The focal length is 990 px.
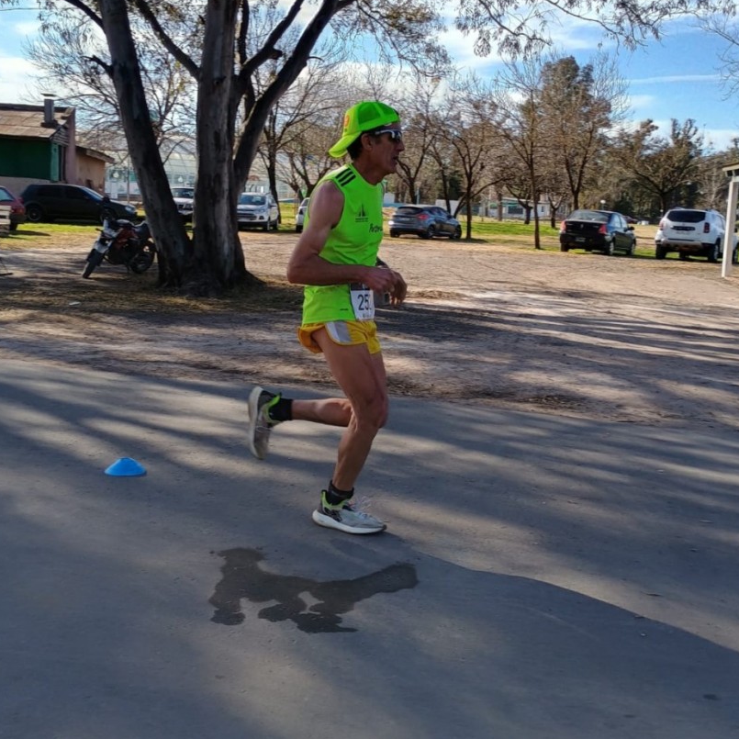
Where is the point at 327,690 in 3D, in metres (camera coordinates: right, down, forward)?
(-0.13, 1.01, 3.14)

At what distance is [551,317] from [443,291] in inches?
143

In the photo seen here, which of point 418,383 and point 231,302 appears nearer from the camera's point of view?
point 418,383

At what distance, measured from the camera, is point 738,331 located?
13.7 metres

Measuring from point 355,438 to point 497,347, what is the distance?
265 inches

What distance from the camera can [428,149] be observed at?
54.3 metres

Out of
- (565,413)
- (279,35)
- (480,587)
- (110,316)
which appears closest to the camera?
(480,587)

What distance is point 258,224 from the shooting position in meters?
39.4

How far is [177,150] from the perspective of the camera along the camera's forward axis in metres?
62.9

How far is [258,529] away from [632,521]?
188cm

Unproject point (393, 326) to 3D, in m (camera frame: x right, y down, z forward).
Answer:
(0.30, -0.54, 12.48)

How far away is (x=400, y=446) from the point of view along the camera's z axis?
20.5ft

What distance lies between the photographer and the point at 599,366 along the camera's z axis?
9957 millimetres

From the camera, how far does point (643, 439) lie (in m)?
6.81

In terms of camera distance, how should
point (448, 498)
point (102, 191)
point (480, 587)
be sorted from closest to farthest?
point (480, 587), point (448, 498), point (102, 191)

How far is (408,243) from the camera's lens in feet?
122

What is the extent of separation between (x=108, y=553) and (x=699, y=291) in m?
18.9

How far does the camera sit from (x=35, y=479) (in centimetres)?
522

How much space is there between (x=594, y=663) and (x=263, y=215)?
3717cm

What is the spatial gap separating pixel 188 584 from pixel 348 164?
1937 millimetres

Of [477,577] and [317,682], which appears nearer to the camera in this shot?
[317,682]

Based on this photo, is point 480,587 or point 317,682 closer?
point 317,682

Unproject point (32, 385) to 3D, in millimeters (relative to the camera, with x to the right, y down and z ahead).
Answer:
(-2569, 119, 7596)
